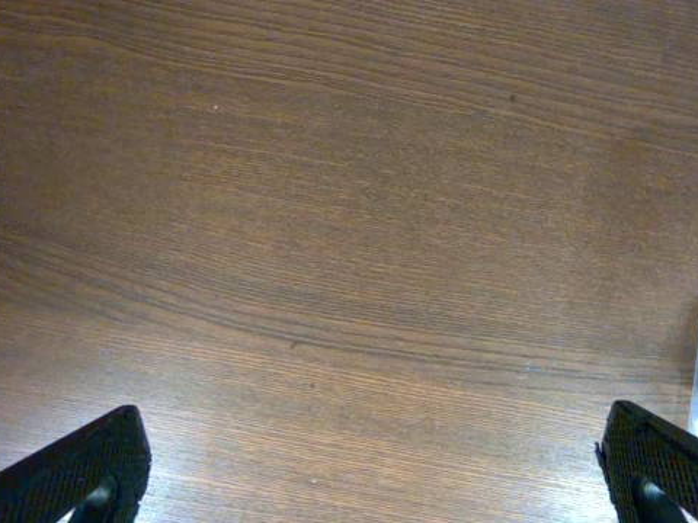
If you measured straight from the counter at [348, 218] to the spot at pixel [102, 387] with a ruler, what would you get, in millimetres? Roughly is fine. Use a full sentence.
In the real scene, the counter at [348, 218] and the spot at pixel [102, 387] are separated by 202 millimetres, point to point.
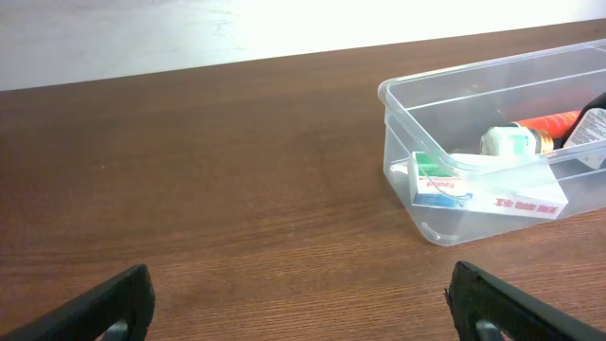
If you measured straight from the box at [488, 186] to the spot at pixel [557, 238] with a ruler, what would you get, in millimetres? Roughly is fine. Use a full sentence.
In the real scene, the box at [488, 186] and the spot at pixel [557, 238] are separated by 94 millimetres, point to point.
